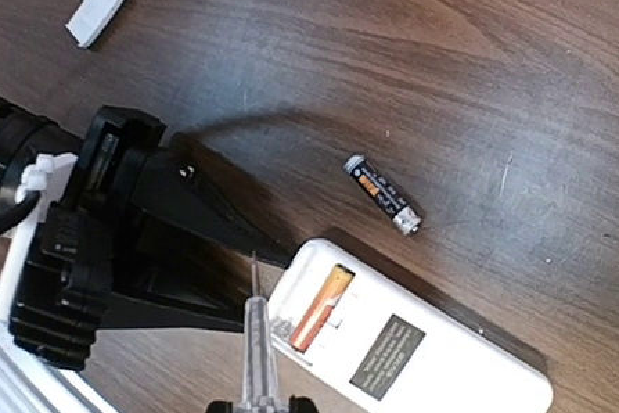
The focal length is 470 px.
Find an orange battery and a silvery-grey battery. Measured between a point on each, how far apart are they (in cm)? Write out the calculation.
Orange battery: at (339, 276), depth ≈ 19.8 cm
Silvery-grey battery: at (380, 189), depth ≈ 20.0 cm
Difference across the image ≈ 4.2 cm
Depth difference = 20.0 − 19.8 = 0.2 cm
Distance = √(difference across the image² + depth difference²) = √(4.2² + 0.2²) = 4.2 cm
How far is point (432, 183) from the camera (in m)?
0.198
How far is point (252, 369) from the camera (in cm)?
9.7
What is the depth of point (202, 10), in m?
0.259
